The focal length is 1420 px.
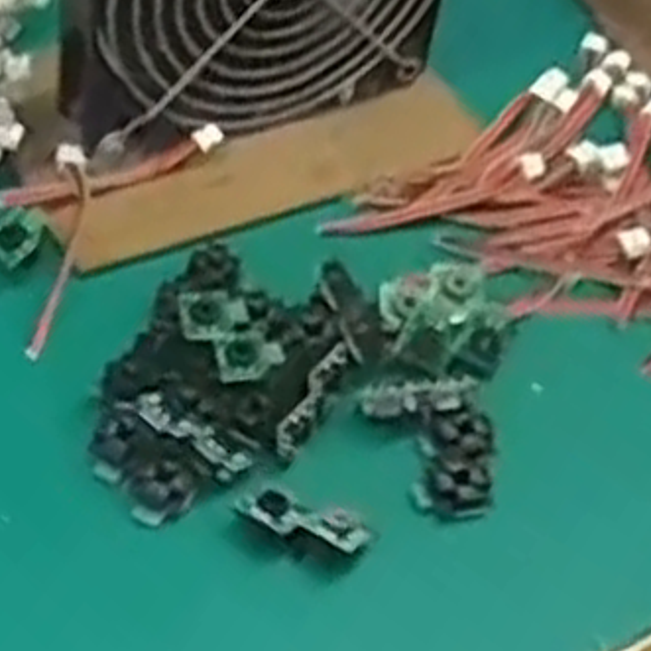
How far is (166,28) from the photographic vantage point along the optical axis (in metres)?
0.40

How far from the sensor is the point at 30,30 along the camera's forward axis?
18.01 inches

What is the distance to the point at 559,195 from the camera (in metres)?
0.44

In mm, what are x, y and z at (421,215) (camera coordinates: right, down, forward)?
(29, -33, 430)

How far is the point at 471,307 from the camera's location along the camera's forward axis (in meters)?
0.40

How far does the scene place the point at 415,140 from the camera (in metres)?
0.45

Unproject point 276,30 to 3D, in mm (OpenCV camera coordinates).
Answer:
(-14, -88, 419)

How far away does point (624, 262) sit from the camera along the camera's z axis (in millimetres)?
424

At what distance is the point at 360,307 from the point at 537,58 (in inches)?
7.38

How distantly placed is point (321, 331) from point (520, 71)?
8.17 inches

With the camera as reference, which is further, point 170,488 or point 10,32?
point 10,32

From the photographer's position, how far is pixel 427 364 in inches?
15.45

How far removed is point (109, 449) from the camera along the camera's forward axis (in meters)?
0.36

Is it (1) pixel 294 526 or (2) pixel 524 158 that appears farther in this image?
(2) pixel 524 158

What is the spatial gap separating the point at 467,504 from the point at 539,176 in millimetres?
123

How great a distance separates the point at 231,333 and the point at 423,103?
0.411ft

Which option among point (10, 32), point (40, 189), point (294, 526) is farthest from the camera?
point (10, 32)

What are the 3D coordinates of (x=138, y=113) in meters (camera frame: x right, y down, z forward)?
(-0.055, -0.063, 0.415)

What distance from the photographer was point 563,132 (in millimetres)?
460

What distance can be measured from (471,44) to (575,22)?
0.04 metres

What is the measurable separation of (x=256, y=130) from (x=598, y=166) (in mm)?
106

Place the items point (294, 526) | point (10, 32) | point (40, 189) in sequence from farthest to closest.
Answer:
1. point (10, 32)
2. point (40, 189)
3. point (294, 526)
